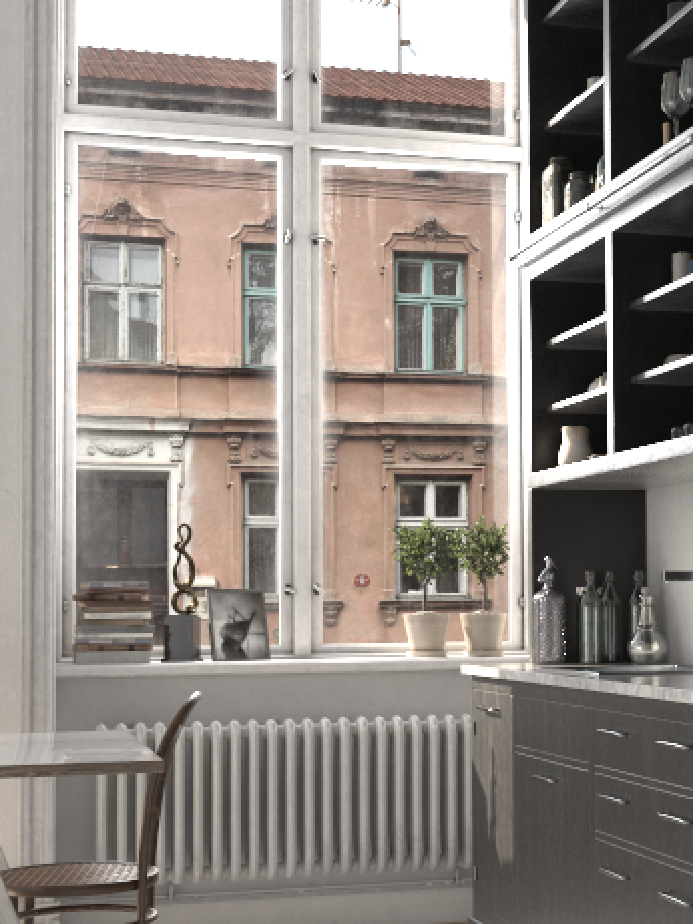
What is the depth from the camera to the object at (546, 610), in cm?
584.6
